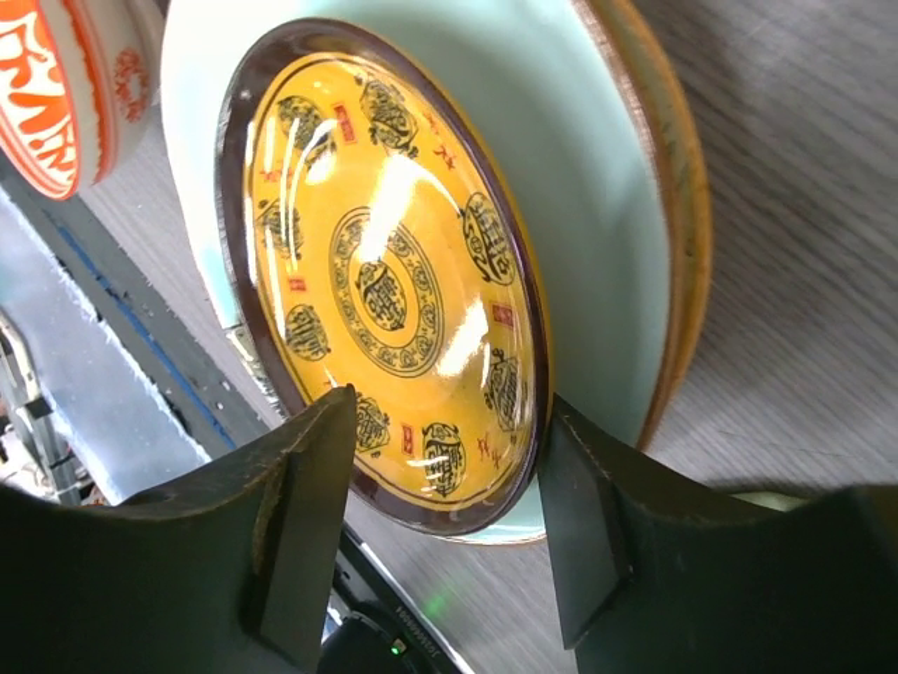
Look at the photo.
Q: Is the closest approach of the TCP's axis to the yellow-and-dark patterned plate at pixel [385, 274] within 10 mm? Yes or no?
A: No
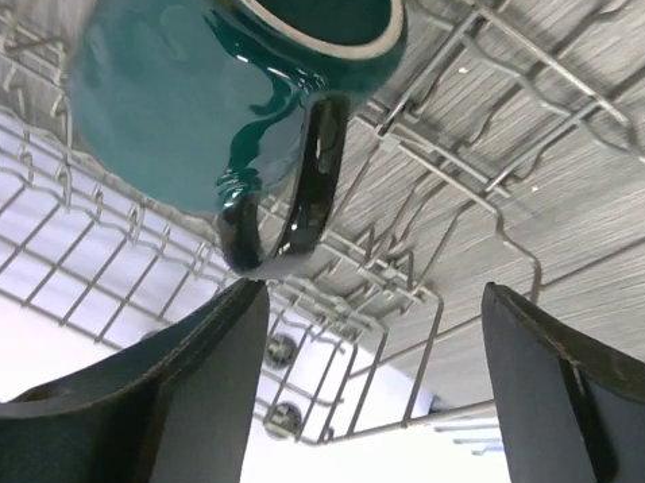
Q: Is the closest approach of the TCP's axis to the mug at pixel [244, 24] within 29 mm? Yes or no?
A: No
